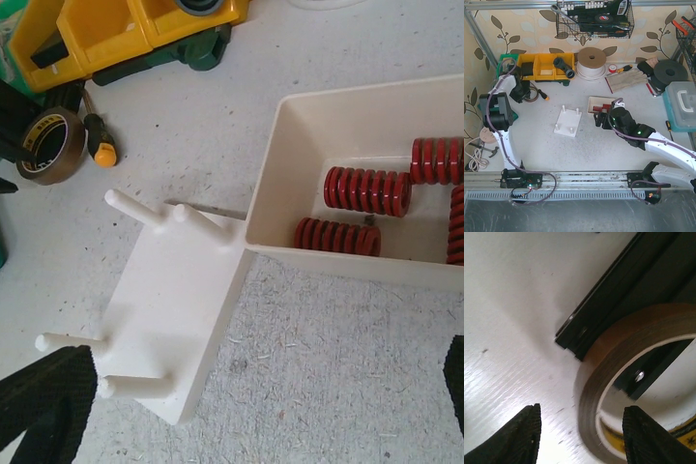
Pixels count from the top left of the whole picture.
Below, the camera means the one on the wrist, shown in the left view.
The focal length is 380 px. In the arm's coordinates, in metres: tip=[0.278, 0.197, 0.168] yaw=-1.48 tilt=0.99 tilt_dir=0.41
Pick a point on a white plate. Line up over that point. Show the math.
White plate: pixel (180, 309)
Spot straight below the gripper: (383, 388)
Gap right in the picture ~ -0.147 m
Gap up in the picture ~ 0.062 m
Picture right, in the arm's axes = (cos(yaw), sin(yaw)) = (cos(-1.48), sin(-1.48)) = (0.091, -0.996)
Picture up, in the arm's axes = (-sin(yaw), cos(yaw)) = (0.996, 0.091)
Move = gap right * picture right + gap up * picture up = -0.147 * (0.091, -0.996) + 0.062 * (0.996, 0.091) = (0.048, 0.152) m
New position = tip + move = (0.278, 0.197) + (0.048, 0.152) = (0.326, 0.349) m
Length of the move = sqrt(0.048**2 + 0.152**2) = 0.159 m
Lined up to begin with (within 0.02 m)? 0.159 >= 0.02, so no
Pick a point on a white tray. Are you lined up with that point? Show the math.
White tray: pixel (387, 268)
Spot straight below the gripper: (383, 388)
Gap right in the picture ~ 0.020 m
Gap up in the picture ~ 0.055 m
Picture right, in the arm's axes = (cos(yaw), sin(yaw)) = (cos(-1.48), sin(-1.48)) = (0.091, -0.996)
Picture up, in the arm's axes = (-sin(yaw), cos(yaw)) = (0.996, 0.091)
Move = gap right * picture right + gap up * picture up = 0.020 * (0.091, -0.996) + 0.055 * (0.996, 0.091) = (0.057, -0.015) m
New position = tip + move = (0.278, 0.197) + (0.057, -0.015) = (0.335, 0.182) m
Length of the move = sqrt(0.057**2 + (-0.015)**2) = 0.059 m
Lined up (within 0.02 m)? 0.059 >= 0.02, so no
